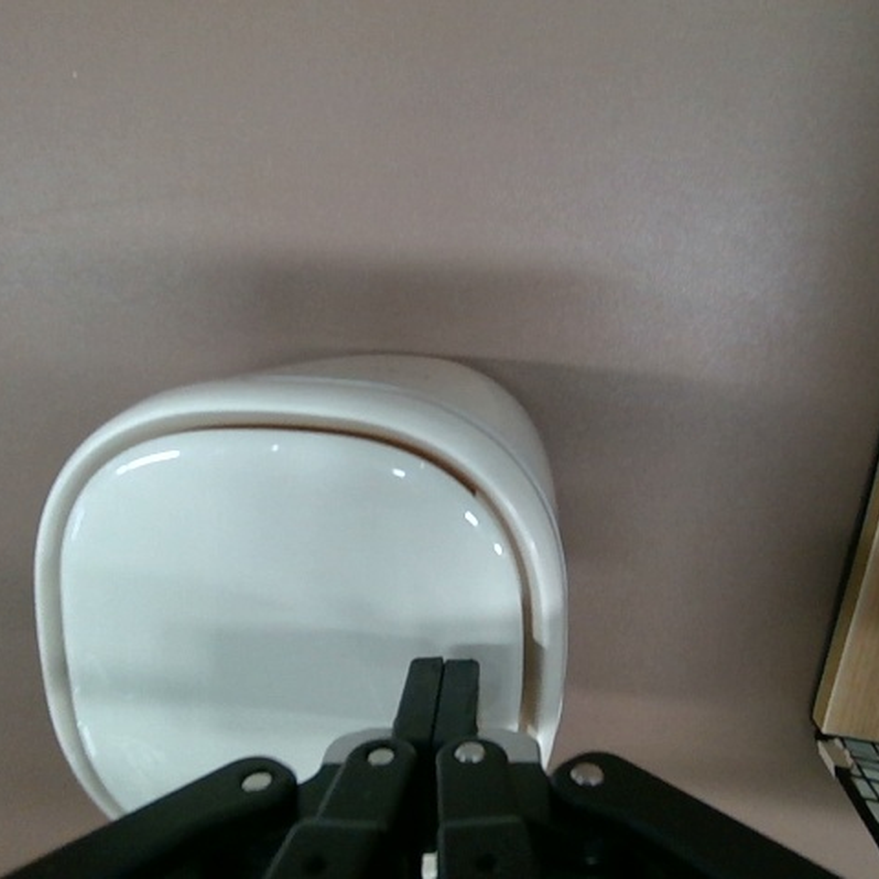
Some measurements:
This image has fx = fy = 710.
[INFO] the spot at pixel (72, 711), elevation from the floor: 13.4 cm.
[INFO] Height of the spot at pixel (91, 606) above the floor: 13.4 cm.
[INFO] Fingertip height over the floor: 14.5 cm.
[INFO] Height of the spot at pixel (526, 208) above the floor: 0.0 cm.
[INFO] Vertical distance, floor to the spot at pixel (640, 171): 0.0 cm.
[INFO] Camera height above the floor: 28.4 cm.
